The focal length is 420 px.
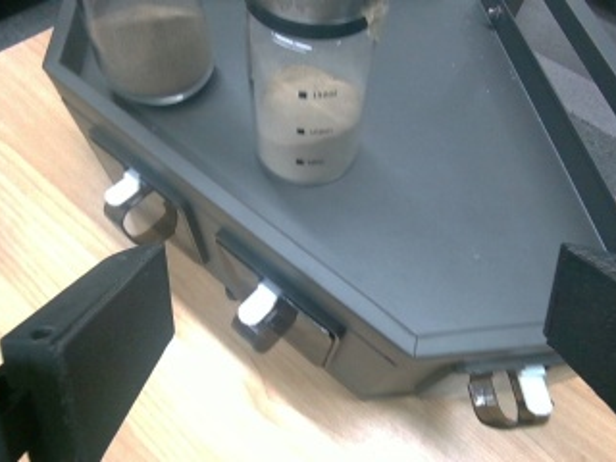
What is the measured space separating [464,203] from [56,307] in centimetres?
20.2

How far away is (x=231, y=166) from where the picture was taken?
23.4cm

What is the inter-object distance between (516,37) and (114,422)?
32.6 cm

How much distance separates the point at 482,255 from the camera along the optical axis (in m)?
0.21

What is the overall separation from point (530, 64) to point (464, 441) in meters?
0.25

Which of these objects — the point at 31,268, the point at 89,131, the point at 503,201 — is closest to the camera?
the point at 503,201

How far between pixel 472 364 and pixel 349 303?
0.06 meters

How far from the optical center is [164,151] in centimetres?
21.2

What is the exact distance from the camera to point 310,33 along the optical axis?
0.507 feet

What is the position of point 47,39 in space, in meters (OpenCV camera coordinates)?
(-0.285, -0.210, 0.464)

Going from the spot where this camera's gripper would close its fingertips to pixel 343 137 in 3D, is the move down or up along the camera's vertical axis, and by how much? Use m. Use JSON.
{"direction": "up", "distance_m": 0.051}

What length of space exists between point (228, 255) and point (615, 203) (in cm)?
20.1

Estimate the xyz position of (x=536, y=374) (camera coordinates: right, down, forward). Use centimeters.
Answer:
(10.7, 6.7, 19.2)

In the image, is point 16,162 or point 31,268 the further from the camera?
point 16,162

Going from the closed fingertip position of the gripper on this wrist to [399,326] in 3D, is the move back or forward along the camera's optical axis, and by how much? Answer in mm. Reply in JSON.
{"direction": "forward", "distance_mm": 56}

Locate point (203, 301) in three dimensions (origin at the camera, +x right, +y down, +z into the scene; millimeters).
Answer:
(-77, 52, 311)

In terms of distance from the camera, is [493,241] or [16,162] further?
[16,162]

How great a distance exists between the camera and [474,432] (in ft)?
0.89

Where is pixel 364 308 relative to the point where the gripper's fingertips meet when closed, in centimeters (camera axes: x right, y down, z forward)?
(1.1, 2.6, 6.0)

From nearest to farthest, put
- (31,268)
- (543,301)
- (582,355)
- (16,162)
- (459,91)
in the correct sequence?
(582,355), (543,301), (459,91), (31,268), (16,162)

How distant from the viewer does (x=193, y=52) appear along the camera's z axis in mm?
235

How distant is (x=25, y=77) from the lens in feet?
1.41

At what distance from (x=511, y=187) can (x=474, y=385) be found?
0.11 meters

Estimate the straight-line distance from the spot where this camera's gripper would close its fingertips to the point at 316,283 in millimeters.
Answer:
69

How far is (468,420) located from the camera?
27.6cm

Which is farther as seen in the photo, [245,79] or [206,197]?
[245,79]

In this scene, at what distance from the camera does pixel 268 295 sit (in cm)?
20.7
